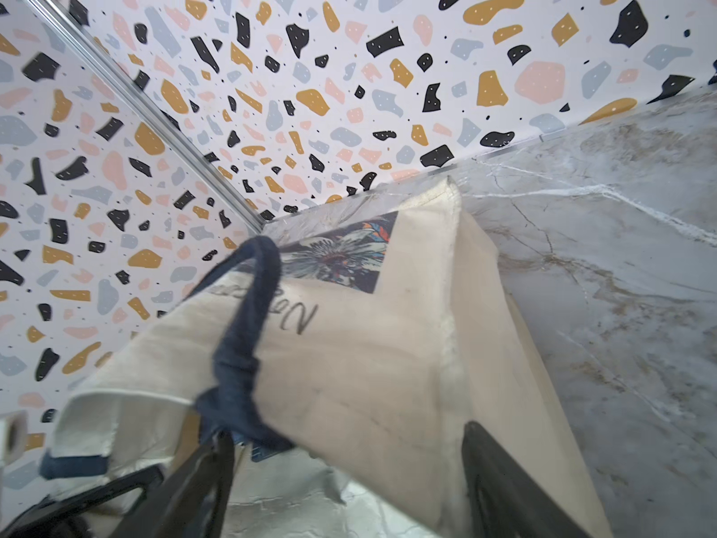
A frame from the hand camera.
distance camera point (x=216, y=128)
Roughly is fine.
65 cm
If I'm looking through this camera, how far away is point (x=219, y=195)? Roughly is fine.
77 cm
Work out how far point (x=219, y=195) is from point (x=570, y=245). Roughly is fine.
75 cm
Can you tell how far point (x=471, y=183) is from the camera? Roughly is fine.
46 cm
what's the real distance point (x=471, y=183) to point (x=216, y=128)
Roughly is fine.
54 cm
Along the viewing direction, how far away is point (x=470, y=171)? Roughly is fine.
48 cm
